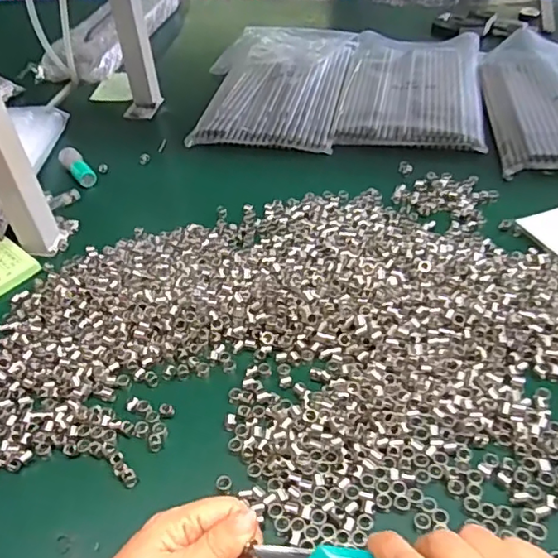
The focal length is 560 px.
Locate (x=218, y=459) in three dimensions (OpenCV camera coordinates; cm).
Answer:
(-4.3, 12.7, 38.9)

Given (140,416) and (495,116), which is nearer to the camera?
(140,416)

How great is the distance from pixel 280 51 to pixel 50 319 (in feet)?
1.886

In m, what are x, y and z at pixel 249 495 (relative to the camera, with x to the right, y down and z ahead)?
(-0.019, 0.143, 0.361)

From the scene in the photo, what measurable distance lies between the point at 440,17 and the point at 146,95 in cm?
54.1

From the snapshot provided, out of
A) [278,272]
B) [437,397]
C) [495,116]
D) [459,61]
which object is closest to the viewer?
[437,397]

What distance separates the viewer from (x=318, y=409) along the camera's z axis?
1.325ft

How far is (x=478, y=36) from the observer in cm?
93.5

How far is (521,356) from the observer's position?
43.8 cm

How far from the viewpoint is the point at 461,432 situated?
1.274 feet

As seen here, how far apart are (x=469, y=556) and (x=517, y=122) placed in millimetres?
595

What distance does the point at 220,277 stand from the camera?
0.509 meters

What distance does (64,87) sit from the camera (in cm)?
93.8

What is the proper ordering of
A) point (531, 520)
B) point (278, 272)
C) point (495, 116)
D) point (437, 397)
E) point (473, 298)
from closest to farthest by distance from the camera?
1. point (531, 520)
2. point (437, 397)
3. point (473, 298)
4. point (278, 272)
5. point (495, 116)

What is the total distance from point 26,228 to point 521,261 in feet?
1.581

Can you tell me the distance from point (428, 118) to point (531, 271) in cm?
30.7

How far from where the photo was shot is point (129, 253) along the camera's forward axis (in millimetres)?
551

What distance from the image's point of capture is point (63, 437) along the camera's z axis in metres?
0.408

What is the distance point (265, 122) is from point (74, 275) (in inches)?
13.21

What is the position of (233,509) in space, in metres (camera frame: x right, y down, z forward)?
(-0.025, 0.125, 0.298)

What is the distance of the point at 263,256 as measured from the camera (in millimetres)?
551

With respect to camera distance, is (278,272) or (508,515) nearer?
(508,515)

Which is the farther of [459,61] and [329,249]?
[459,61]
